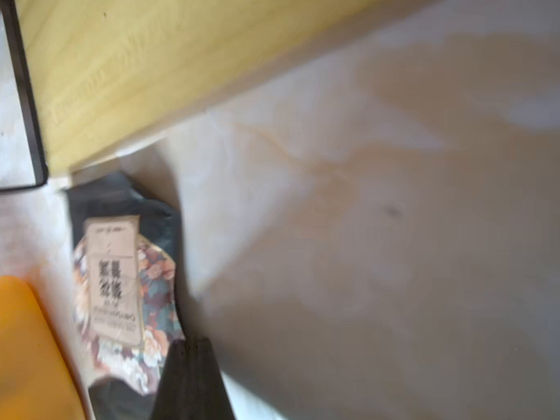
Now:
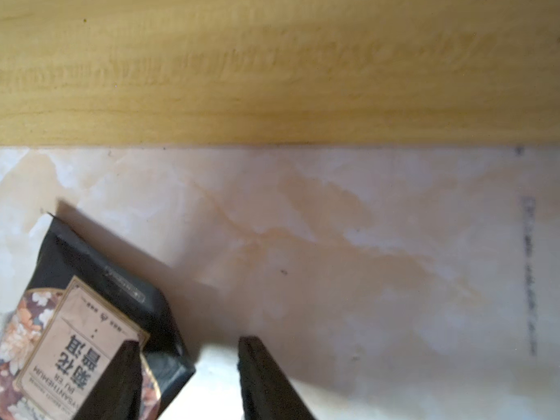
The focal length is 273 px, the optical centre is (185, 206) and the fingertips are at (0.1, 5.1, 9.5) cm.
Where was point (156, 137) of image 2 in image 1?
[181, 97]
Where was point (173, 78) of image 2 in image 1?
[183, 21]
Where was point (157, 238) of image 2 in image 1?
[212, 202]
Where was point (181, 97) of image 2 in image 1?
[196, 36]
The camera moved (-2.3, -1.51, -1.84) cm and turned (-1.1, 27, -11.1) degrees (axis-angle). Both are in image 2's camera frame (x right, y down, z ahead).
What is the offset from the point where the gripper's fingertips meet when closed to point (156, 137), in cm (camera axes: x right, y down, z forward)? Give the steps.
Same point in image 1: (181, 97)
Lens distortion: small
With the camera's turn undone = (181, 97) rotated by (1.1, -27, 11.1) degrees = (67, 66)
Shift in x = 67 − 156 = -89 px
Pixels from centre = 67 − 185 = -118 px
Depth = (focal length × move right − pixels from centre × move ahead) / shift = (273 × (-2.3) − (-118) × (-1.84)) / (-89) = (-627.9 − 217.12) / (-89) = -845.02 / (-89) = 9.5 cm
Right of the camera ≈ -1.0 cm
Down from the camera ≈ -2.2 cm
Offset = (right, down, depth) − fingertips = (-1.0, -2.2, 9.5) − (0.1, 5.1, 9.5) = (-1.1, -7.3, 0.0) cm
Would closing now pinch that exact spot? no
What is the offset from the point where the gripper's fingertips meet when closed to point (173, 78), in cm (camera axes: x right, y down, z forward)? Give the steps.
Same point in image 1: (183, 21)
Lens distortion: small
With the camera's turn undone = (183, 21) rotated by (1.1, -27, 11.1) degrees = (86, -14)
Shift in y = -14 − 78 = -92 px
Pixels from centre = -14 − 206 = -220 px
Depth = (focal length × move down − pixels from centre × move ahead) / shift = (273 × (-1.51) − (-220) × (-1.84)) / (-92) = (-412.23 − 404.8) / (-92) = -817.03 / (-92) = 8.9 cm
Right of the camera ≈ -0.4 cm
Down from the camera ≈ -3.9 cm
Offset = (right, down, depth) − fingertips = (-0.4, -3.9, 8.9) − (0.1, 5.1, 9.5) = (-0.5, -9.0, -0.6) cm
Would closing now pinch that exact spot? no
